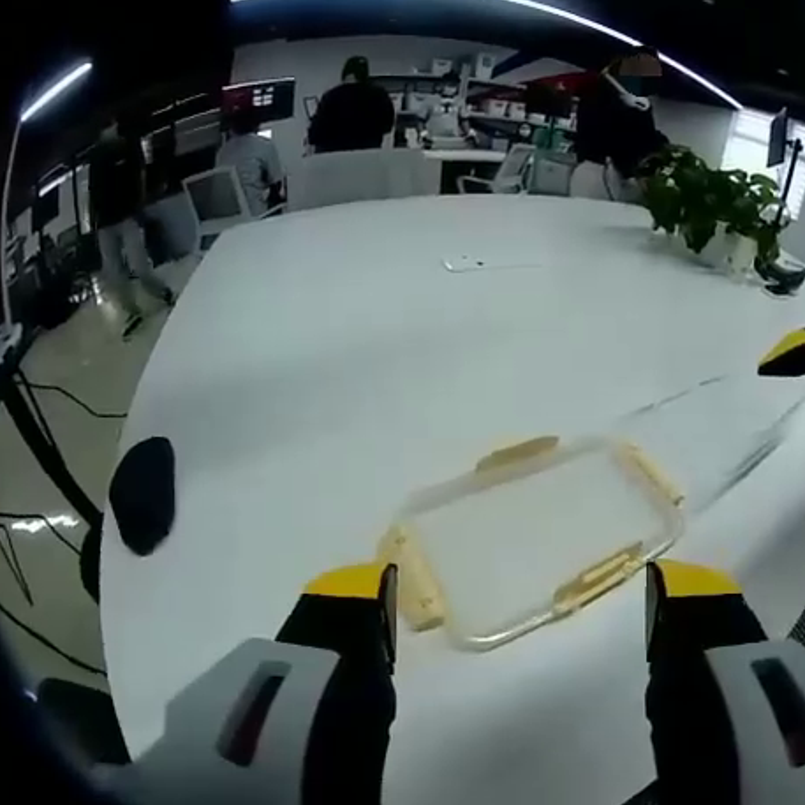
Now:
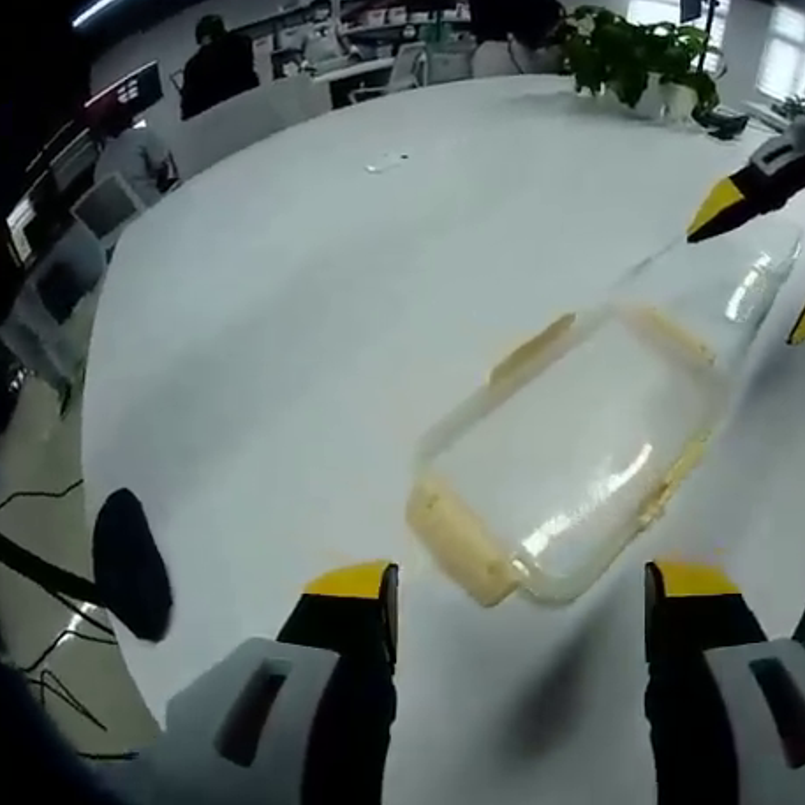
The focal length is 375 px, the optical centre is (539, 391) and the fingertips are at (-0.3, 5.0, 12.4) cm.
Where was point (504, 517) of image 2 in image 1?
[450, 570]
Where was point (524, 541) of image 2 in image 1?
[459, 592]
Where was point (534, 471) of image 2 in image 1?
[488, 545]
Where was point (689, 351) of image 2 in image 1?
[659, 490]
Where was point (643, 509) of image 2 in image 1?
[561, 599]
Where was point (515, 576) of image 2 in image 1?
[441, 614]
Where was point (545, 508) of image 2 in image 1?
[485, 574]
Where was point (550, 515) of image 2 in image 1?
[487, 580]
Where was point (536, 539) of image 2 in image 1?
[469, 594]
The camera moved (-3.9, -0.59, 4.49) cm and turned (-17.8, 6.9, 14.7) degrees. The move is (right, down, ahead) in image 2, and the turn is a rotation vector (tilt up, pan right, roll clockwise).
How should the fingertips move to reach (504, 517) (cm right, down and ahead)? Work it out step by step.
In image 1: (450, 570)
Lens distortion: large, but it mostly cancels out here
With the camera's turn undone = (450, 570) rotated by (17.8, -6.9, -14.7) degrees = (444, 466)
Shift in x = 444 - 504 = -60 px
Pixels from centre = 444 - 539 = -95 px
Depth = (focal length · move right - pixels from centre · move ahead) / shift = (375 · (-3.9) - (-95) · 4.49) / (-60) = (-1462.5 - (-426.55)) / (-60) = -1035.95 / (-60) = 17.3 cm
Right of the camera ≈ -1.7 cm
Down from the camera ≈ 6.0 cm
Offset = (right, down, depth) - fingertips = (-1.7, 6.0, 17.3) - (-0.3, 5.0, 12.4) = (-1.4, 1.0, 4.9) cm
Would the fingertips close on that exact spot? no
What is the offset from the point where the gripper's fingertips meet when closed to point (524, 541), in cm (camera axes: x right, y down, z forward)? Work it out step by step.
In image 1: (459, 592)
Lens distortion: large, but it mostly cancels out here
With the camera's turn undone = (459, 592) rotated by (17.8, -6.9, -14.7) degrees = (458, 481)
Shift in x = 458 - 524 = -66 px
Pixels from centre = 458 - 539 = -81 px
Depth = (focal length · move right - pixels from centre · move ahead) / shift = (375 · (-3.9) - (-81) · 4.49) / (-66) = (-1462.5 - (-363.69)) / (-66) = -1098.81 / (-66) = 16.6 cm
Right of the camera ≈ -0.7 cm
Down from the camera ≈ 7.1 cm
Offset = (right, down, depth) - fingertips = (-0.7, 7.1, 16.6) - (-0.3, 5.0, 12.4) = (-0.4, 2.1, 4.2) cm
Would the fingertips close on that exact spot? no
